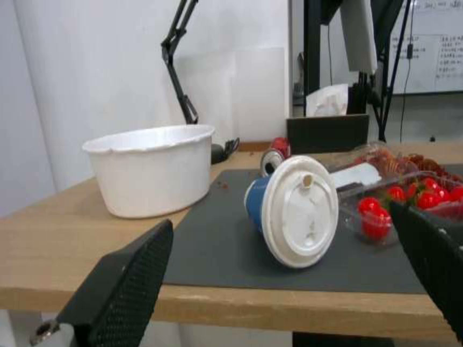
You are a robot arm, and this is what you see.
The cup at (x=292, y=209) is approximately 8.6 centimeters in width.
